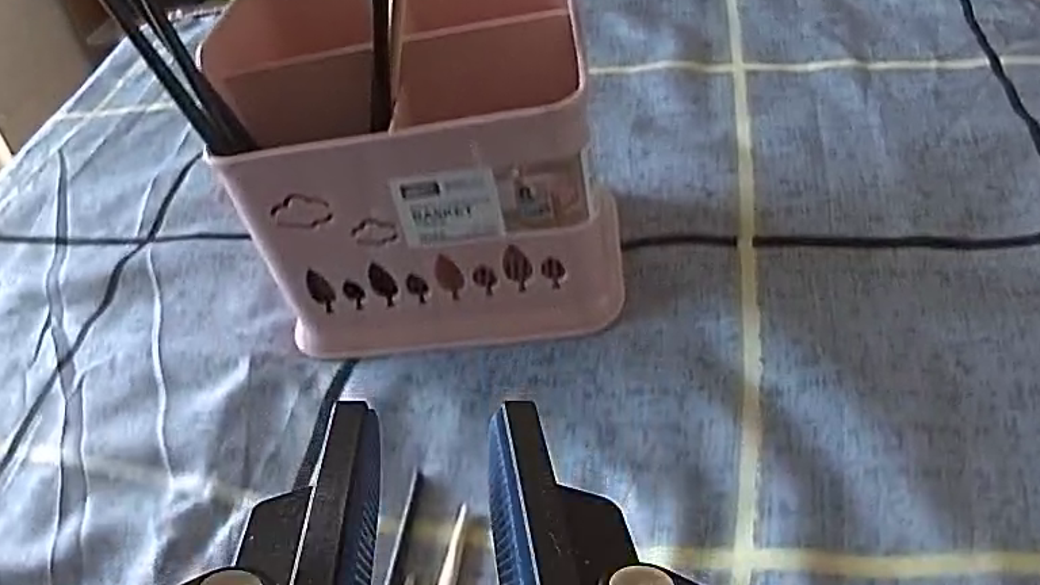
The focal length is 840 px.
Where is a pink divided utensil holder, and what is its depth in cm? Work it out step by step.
Location: (466, 224)
Endpoints: (225, 189), (587, 124)
Size in pixels = √((587 − 225)² + (189 − 124)²) = 368 px
Real size ≈ 13.9 cm
Distance from the camera = focal length × real size ÷ size in pixels = 840 × 13.9 ÷ 368 = 31.7 cm
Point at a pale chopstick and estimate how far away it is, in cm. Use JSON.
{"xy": [450, 566], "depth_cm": 26.9}
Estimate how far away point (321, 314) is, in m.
0.361
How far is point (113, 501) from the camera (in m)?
0.326
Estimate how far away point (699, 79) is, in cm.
46.1
